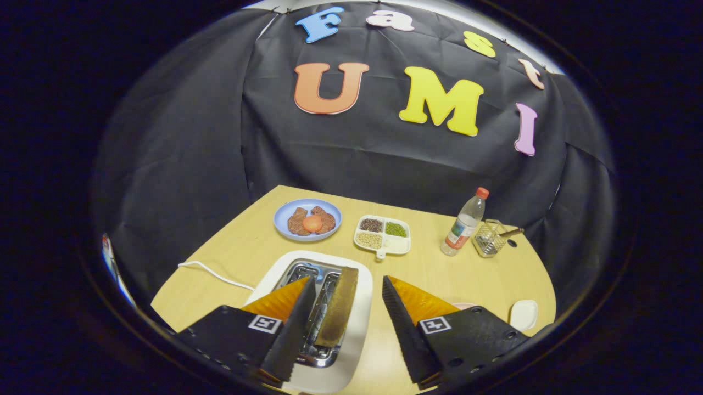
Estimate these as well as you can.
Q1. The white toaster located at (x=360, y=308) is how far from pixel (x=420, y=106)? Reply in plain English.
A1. Approximately 76.4 centimeters.

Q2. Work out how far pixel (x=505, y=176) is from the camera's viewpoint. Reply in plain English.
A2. Around 64.1 centimeters.

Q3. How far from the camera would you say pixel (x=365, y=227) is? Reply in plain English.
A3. Its depth is about 51.5 centimeters.

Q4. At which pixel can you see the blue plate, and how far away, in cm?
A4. (x=285, y=225), 48.0 centimeters

